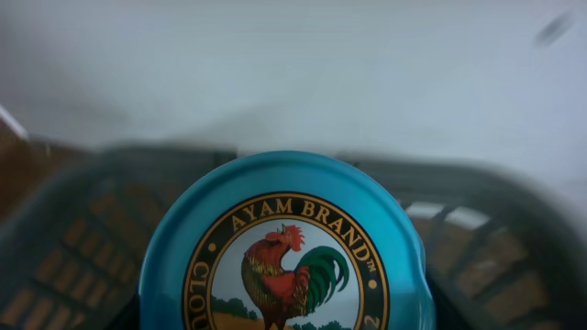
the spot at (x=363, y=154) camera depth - 48.0 centimeters
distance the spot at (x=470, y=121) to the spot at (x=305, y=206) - 39.2 centimeters
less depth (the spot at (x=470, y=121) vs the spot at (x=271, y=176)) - the spot at (x=271, y=176)
